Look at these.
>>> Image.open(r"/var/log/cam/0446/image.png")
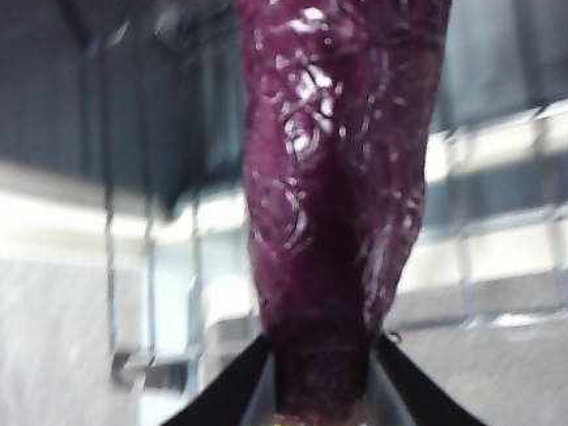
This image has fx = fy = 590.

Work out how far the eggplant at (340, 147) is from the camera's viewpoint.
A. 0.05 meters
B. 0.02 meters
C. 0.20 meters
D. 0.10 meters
D. 0.10 meters
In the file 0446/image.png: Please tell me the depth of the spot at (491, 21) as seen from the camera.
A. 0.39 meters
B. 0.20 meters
B. 0.20 meters
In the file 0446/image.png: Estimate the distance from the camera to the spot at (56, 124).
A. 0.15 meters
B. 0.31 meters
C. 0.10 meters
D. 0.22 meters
D. 0.22 meters
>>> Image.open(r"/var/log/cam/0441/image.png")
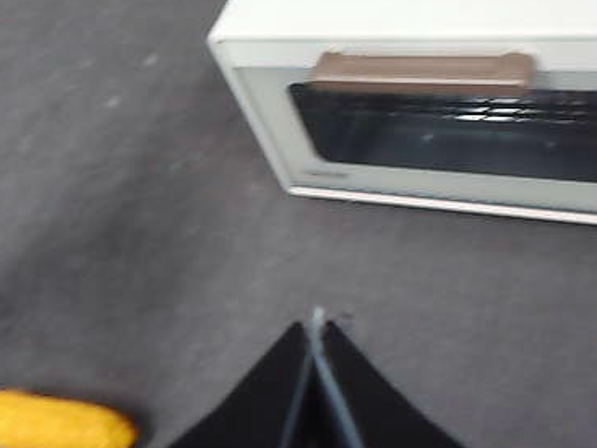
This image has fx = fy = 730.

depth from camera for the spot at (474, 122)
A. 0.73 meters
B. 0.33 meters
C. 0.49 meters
C. 0.49 meters
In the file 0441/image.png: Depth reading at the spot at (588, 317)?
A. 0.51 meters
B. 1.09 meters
A. 0.51 meters
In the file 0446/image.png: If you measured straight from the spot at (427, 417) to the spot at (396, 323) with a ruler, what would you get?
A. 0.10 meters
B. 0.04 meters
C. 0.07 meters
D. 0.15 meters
D. 0.15 meters
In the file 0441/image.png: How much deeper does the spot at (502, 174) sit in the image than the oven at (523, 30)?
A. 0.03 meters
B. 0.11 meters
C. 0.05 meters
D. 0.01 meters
B. 0.11 meters
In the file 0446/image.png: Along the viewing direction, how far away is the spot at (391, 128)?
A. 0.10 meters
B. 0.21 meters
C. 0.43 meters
A. 0.10 meters
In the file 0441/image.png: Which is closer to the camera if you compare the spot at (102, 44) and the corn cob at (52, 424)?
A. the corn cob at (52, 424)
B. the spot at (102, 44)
A. the corn cob at (52, 424)
